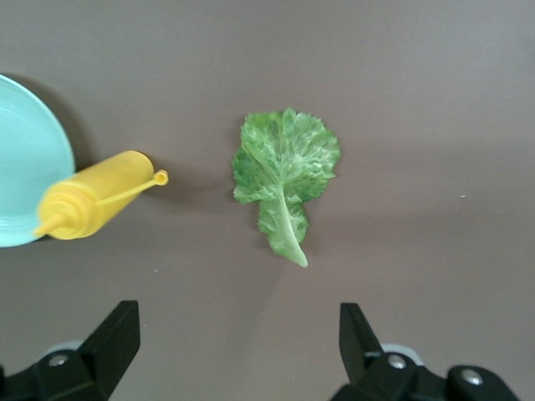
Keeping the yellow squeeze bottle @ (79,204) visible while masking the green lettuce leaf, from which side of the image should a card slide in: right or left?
right
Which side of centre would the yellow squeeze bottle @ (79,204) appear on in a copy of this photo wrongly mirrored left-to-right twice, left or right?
left
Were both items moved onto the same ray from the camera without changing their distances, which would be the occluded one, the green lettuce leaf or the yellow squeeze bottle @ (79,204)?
the green lettuce leaf
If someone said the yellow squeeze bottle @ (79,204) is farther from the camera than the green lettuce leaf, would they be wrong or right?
wrong
